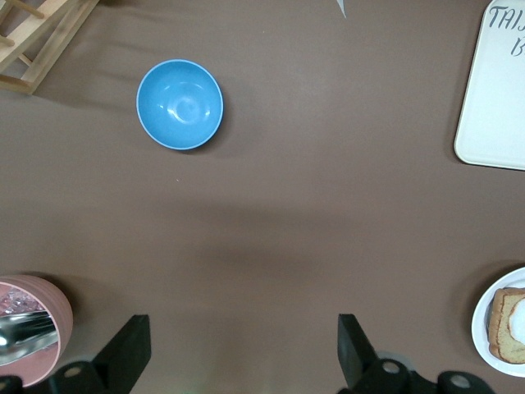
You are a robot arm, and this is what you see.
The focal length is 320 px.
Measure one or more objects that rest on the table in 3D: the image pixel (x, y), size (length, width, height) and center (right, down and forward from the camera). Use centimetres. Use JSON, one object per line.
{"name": "blue bowl", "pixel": [180, 103], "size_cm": [13.6, 13.1, 4.5], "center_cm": [-13.2, -14.9, 52.6]}

